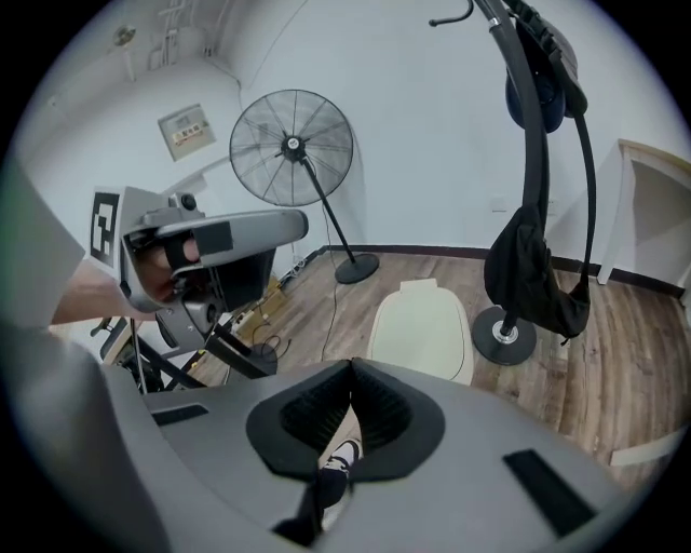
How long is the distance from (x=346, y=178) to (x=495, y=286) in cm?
126.7

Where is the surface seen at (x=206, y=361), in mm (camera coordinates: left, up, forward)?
(1492, -883, 1300)

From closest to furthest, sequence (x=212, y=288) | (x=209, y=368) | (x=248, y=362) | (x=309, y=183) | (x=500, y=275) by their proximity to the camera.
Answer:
(x=212, y=288) → (x=500, y=275) → (x=248, y=362) → (x=309, y=183) → (x=209, y=368)

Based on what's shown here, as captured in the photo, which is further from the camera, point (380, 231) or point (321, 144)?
point (380, 231)

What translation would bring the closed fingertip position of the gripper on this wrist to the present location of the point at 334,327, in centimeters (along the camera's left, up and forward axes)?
(8.4, -27.5, 93.8)

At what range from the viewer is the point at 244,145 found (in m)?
0.784

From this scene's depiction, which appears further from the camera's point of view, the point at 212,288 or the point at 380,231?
the point at 380,231

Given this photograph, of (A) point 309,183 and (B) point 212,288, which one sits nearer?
(B) point 212,288

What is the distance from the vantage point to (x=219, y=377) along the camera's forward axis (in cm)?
104.6

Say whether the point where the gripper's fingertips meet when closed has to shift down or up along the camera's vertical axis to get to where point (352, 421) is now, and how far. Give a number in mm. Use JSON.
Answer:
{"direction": "down", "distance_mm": 562}

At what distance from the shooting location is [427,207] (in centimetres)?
97.9

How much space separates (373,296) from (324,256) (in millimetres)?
1155

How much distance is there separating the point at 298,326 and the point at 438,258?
1173mm

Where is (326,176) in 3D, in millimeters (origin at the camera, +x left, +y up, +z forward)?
(144, 680, 996)

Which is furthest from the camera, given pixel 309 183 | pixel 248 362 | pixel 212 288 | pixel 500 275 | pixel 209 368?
pixel 209 368

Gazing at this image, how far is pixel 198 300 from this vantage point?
113mm

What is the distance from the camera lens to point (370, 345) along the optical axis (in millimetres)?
360

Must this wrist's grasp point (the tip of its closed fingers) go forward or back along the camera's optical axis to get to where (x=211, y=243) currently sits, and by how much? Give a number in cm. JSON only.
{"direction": "back", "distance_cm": 2.0}

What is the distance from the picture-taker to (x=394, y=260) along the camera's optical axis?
1.337m

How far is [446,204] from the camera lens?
0.881m

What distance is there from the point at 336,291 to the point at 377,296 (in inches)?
15.47

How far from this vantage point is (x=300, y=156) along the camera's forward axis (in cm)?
91.0

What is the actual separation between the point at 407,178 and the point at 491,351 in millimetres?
1049

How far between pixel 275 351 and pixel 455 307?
3.799ft

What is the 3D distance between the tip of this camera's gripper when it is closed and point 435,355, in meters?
0.274

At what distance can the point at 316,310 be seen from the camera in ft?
4.144

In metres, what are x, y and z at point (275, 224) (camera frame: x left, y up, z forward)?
(0.048, 0.036, 0.102)
